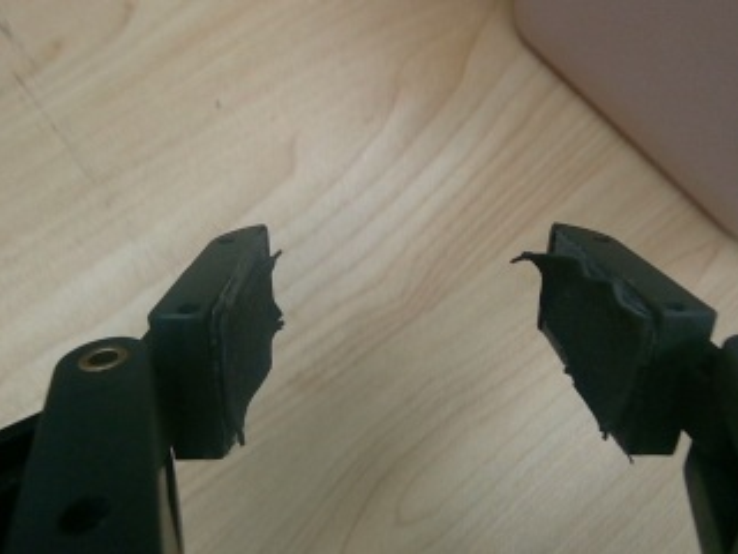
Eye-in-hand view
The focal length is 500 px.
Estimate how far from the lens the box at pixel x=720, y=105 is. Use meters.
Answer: around 0.155 meters
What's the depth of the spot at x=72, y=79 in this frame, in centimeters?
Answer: around 19.9 centimeters
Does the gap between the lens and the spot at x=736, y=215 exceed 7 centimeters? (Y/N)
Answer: Y
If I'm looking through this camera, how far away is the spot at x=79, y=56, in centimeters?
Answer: around 20.3 centimeters
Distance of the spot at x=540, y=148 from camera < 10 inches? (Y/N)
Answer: Y
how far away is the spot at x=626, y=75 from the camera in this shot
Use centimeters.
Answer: around 17.7 centimeters
